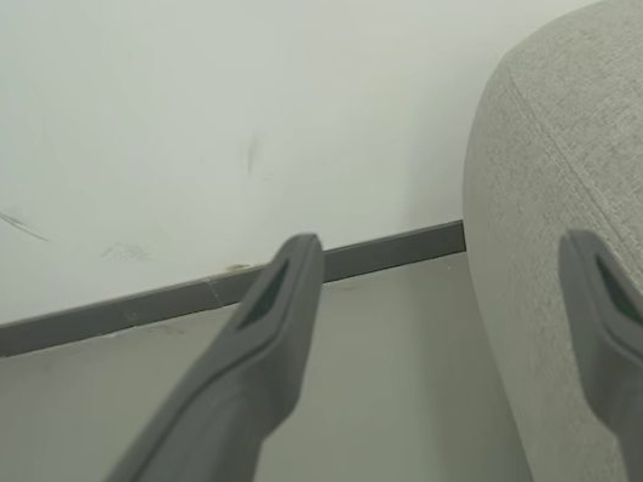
the surface at (164, 207) or the white wall at (57, 15) farther away	The surface at (164, 207)
distance from camera to the surface at (535, 260)	11.4 in
distance to the surface at (400, 145) minus distance to the surface at (286, 383)	23.3 in
